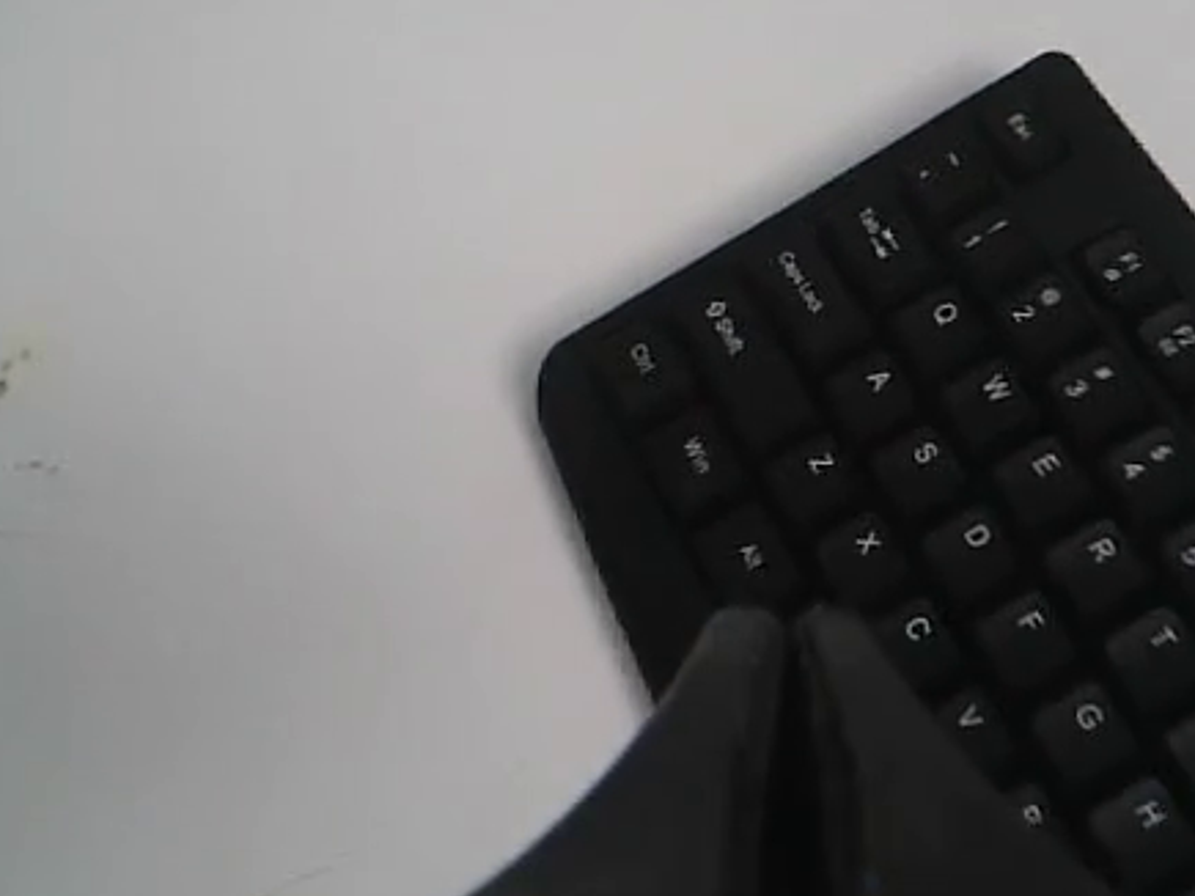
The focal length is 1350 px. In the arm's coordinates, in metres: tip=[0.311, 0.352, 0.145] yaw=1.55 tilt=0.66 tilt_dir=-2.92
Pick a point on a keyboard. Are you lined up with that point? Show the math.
Keyboard: at (1130, 537)
Where the gripper would land, going straight down: (900, 786)
Offset right in the picture ≈ 0.045 m
Offset up in the picture ≈ 0.047 m
Picture right, in the arm's axes = (cos(yaw), sin(yaw)) = (cos(1.55), sin(1.55)) = (0.021, 1.000)
Picture up, in the arm's axes = (-sin(yaw), cos(yaw)) = (-1.000, 0.021)
Move = offset right * picture right + offset up * picture up = 0.045 * (0.021, 1.000) + 0.047 * (-1.000, 0.021) = (-0.046, 0.046) m
New position = tip + move = (0.311, 0.352) + (-0.046, 0.046) = (0.265, 0.398) m
Distance to move = sqrt((-0.046)^2 + 0.046^2) = 0.065 m
Lined up (within 0.02 m)? 0.065 >= 0.02, so no
